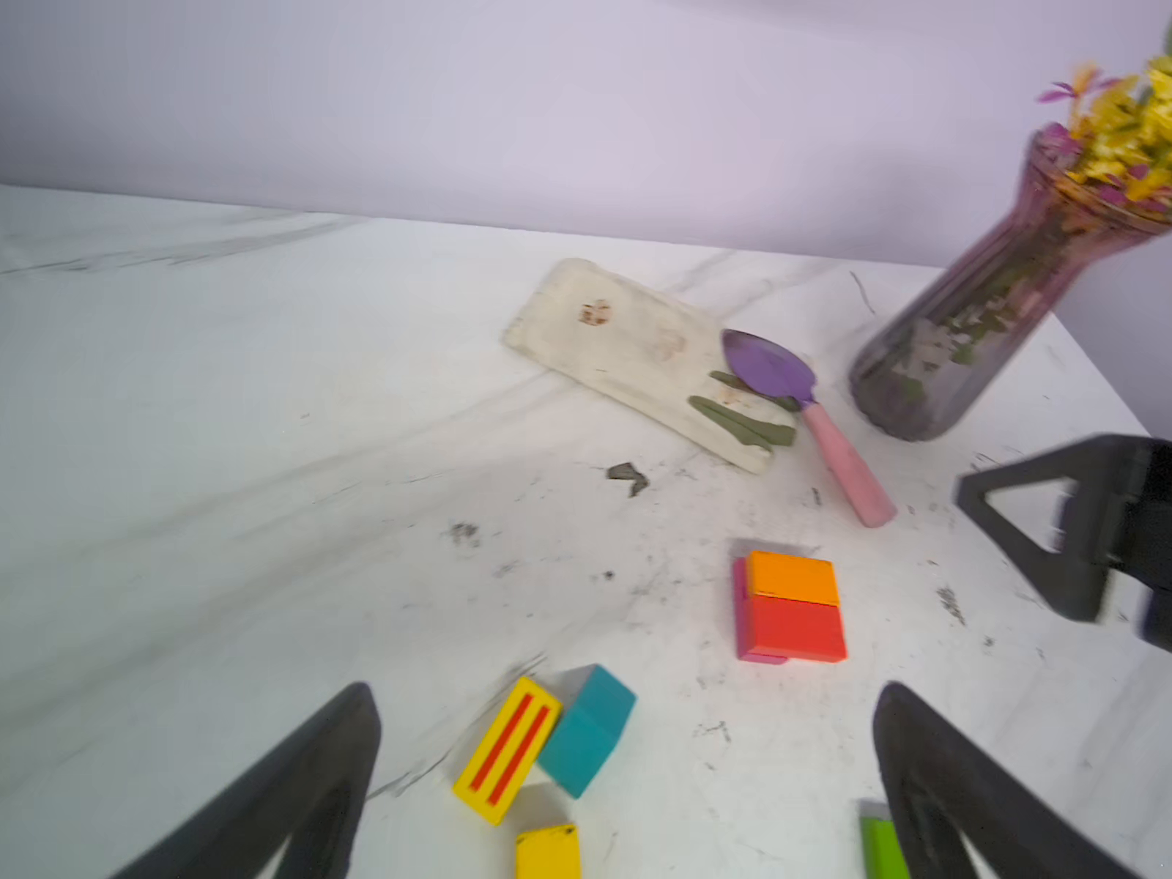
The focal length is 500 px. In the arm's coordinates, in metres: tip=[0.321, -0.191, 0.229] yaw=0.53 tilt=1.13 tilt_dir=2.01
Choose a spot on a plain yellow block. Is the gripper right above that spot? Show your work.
Plain yellow block: pixel (548, 850)
Where the gripper would land: (549, 801)
Offset right in the picture ≈ 0.000 m
Offset up in the picture ≈ -0.018 m
Picture right, in the arm's axes = (cos(yaw), sin(yaw)) = (cos(0.53), sin(0.53)) = (0.863, 0.506)
Picture up, in the arm's axes = (-sin(yaw), cos(yaw)) = (-0.506, 0.863)
Move = offset right * picture right + offset up * picture up = 0.000 * (0.863, 0.506) + (-0.018) * (-0.506, 0.863) = (0.009, -0.016) m
Target = tip + move = (0.321, -0.191) + (0.009, -0.016) = (0.330, -0.207) m
Distance to move = sqrt(0.009^2 + (-0.016)^2) = 0.018 m
Lined up (within 0.02 m)? 0.018 < 0.02, so yes
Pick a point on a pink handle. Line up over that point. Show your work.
Pink handle: pixel (874, 507)
Where the gripper would land: (549, 801)
Offset right in the picture ≈ 0.229 m
Offset up in the picture ≈ 0.169 m
Picture right, in the arm's axes = (cos(yaw), sin(yaw)) = (cos(0.53), sin(0.53)) = (0.863, 0.506)
Picture up, in the arm's axes = (-sin(yaw), cos(yaw)) = (-0.506, 0.863)
Move = offset right * picture right + offset up * picture up = 0.229 * (0.863, 0.506) + 0.169 * (-0.506, 0.863) = (0.112, 0.262) m
Target = tip + move = (0.321, -0.191) + (0.112, 0.262) = (0.433, 0.071) m
Distance to move = sqrt(0.112^2 + 0.262^2) = 0.285 m
Lined up already (within 0.02 m)? 0.285 >= 0.02, so no
